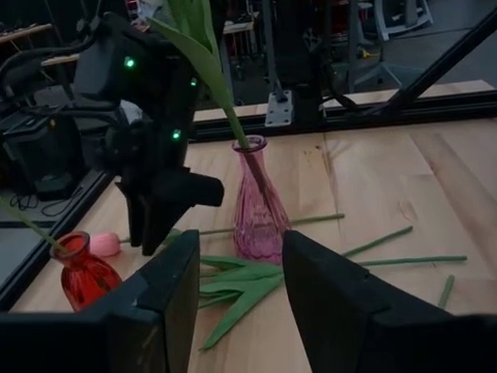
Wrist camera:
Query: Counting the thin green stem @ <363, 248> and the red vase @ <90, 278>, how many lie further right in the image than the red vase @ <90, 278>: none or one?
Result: one
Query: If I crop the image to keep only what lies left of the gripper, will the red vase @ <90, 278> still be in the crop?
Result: yes
